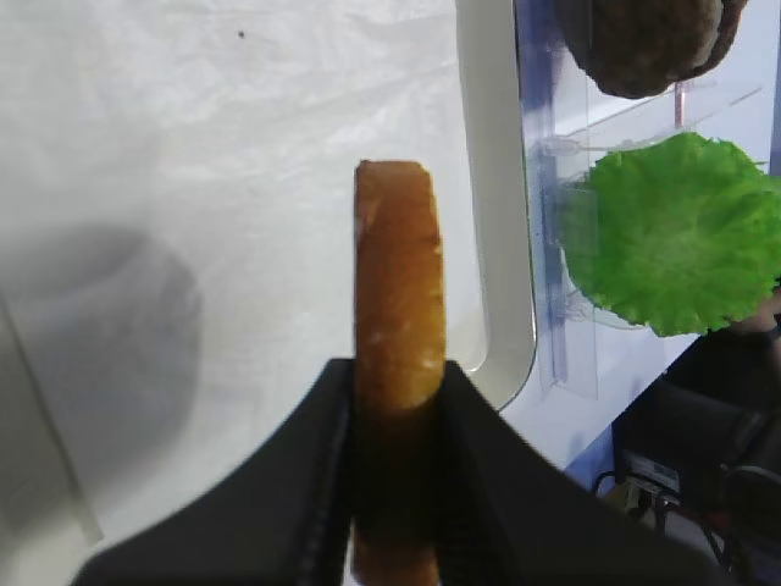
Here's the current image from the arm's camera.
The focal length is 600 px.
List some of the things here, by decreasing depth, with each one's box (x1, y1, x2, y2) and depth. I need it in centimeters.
clear plastic holder: [516, 0, 761, 400]; 38.5 cm
green leaf-shaped dish: [561, 133, 781, 336]; 33.2 cm
brown round object: [555, 0, 748, 99]; 27.6 cm
white tray: [0, 0, 534, 544]; 20.6 cm
brown round object: [354, 161, 445, 586]; 9.9 cm

